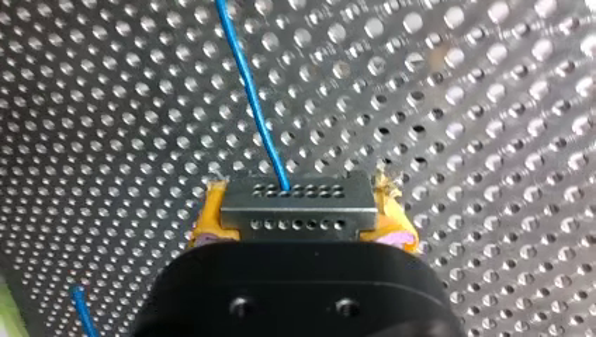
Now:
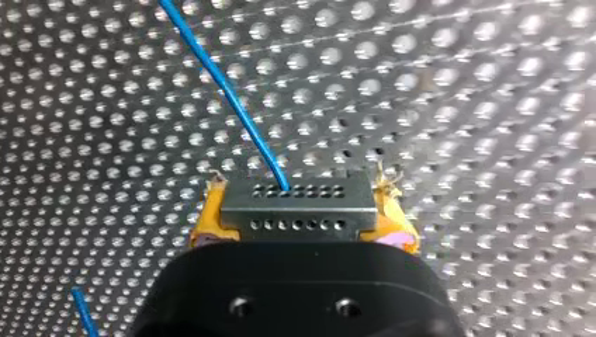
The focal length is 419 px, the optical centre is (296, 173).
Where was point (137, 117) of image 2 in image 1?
[148, 117]
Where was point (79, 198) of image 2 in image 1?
[91, 190]
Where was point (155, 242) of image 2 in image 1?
[167, 234]
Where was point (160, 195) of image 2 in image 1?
[171, 193]
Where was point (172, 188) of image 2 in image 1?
[181, 187]
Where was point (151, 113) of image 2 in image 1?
[163, 114]
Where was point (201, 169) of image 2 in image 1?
[210, 170]
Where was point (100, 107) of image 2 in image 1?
[113, 106]
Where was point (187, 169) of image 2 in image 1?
[197, 169]
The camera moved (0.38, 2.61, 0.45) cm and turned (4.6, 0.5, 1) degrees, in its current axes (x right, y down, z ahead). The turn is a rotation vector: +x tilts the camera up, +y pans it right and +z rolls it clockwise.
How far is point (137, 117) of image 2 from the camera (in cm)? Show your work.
In image 1: (148, 117)
Lens distortion: small
With the camera's turn undone = (148, 117) rotated by (-4.6, -0.5, -1) degrees = (144, 153)
Parallax in y = 153 - 117 = 36 px
Pixels from centre = 153 - 173 = -20 px
Depth = (focal length × move down - pixels from centre × move ahead) / parallax = (419 × 2.61 - (-20) × 0.45) / 36 = (1093.59 - (-9)) / 36 = 1102.59 / 36 = 30.6 cm
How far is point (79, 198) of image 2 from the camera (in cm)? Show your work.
In image 1: (91, 190)
Lens distortion: small
With the camera's turn undone = (91, 190) rotated by (-4.6, -0.5, -1) degrees = (86, 228)
Parallax in y = 228 - 198 = 30 px
Pixels from centre = 228 - 173 = 55 px
Depth = (focal length × move down - pixels from centre × move ahead) / parallax = (419 × 2.61 - 55 × 0.45) / 30 = (1093.59 - 24.75) / 30 = 1068.84 / 30 = 35.6 cm
